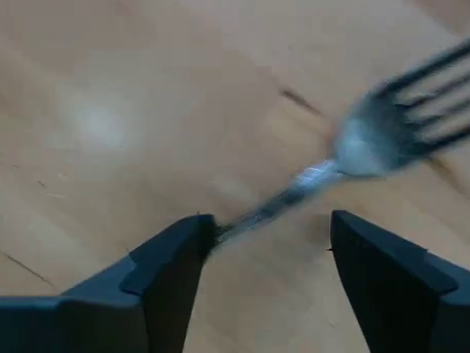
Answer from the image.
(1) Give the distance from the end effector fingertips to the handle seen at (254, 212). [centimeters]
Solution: 0.7
